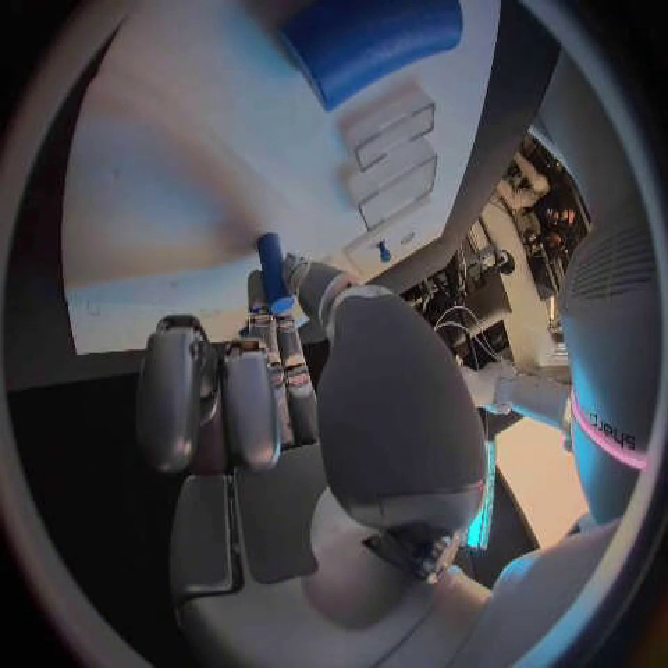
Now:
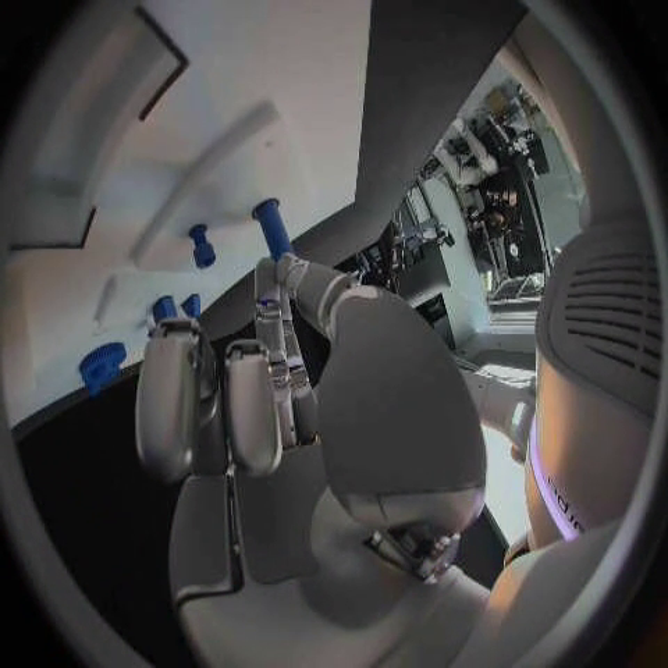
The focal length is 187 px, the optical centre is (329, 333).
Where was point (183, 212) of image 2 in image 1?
[381, 232]
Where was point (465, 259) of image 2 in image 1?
[526, 286]
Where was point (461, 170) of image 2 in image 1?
[515, 193]
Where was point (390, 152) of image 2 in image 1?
[463, 206]
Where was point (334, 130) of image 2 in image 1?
[441, 201]
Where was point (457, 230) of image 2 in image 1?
[516, 255]
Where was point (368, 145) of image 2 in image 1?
[453, 205]
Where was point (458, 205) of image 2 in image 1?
[515, 229]
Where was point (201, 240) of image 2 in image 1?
[382, 248]
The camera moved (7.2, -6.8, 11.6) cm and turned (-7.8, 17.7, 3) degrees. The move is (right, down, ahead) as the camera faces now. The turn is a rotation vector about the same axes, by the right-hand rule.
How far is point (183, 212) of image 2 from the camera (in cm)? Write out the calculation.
Match in image 1: (381, 232)
Lens distortion: too large to triangulate
Estimated depth: about 7.5 cm
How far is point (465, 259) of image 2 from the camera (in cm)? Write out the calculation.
Match in image 1: (526, 286)
Lens distortion: too large to triangulate
Estimated depth: about 235.1 cm
